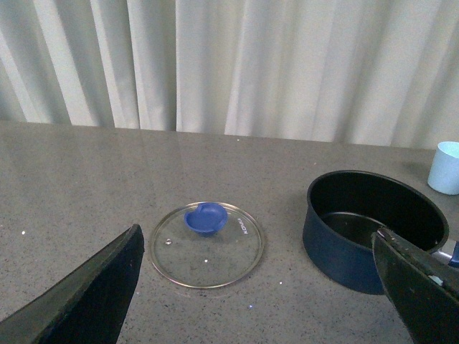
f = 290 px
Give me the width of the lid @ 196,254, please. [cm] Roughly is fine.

12 centimeters

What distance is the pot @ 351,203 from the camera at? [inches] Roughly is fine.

18 inches

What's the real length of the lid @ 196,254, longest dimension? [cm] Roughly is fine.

17 centimeters

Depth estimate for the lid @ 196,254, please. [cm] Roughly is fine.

41 centimeters

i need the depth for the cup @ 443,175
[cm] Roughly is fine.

53 centimeters

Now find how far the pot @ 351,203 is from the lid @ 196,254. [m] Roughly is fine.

0.26 meters

